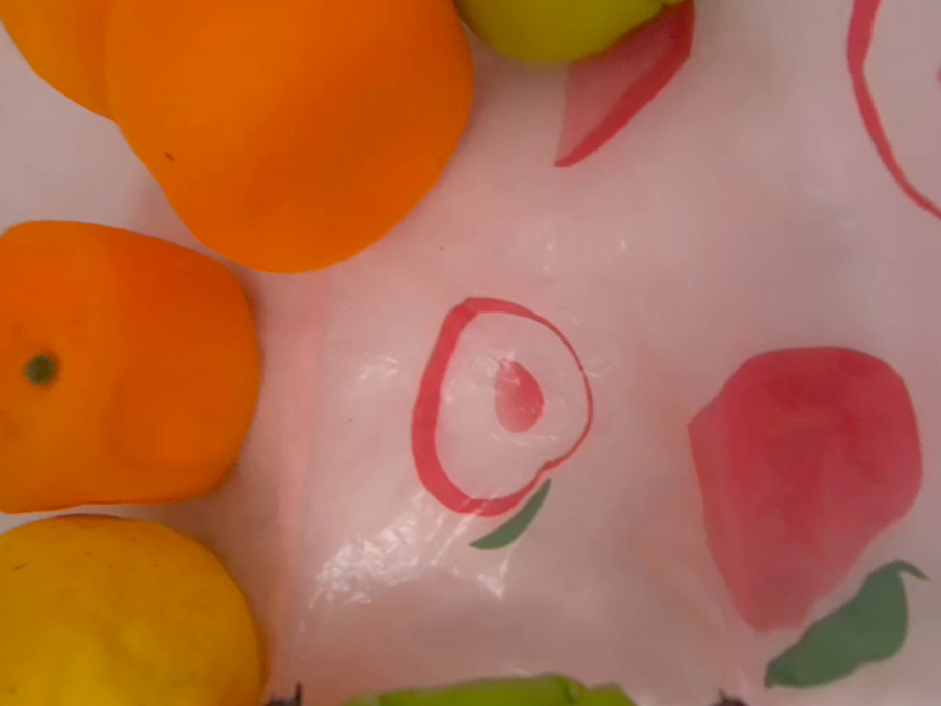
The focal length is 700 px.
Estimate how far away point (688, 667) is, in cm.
15.0
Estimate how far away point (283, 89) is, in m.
0.129
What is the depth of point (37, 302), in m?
0.158
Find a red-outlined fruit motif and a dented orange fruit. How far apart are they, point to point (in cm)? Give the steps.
Red-outlined fruit motif: pixel (504, 408), depth: about 16.5 cm
Dented orange fruit: pixel (103, 343), depth: about 15.8 cm
Gap across the image: about 9.2 cm
Depth gap = 16.5 - 15.8 = 0.7 cm
Distance = sqrt(gap across the image^2 + depth gap^2) = sqrt(9.2^2 + 0.7^2) = 9.2 cm
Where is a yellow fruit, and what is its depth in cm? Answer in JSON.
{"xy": [89, 662], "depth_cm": 13.9}
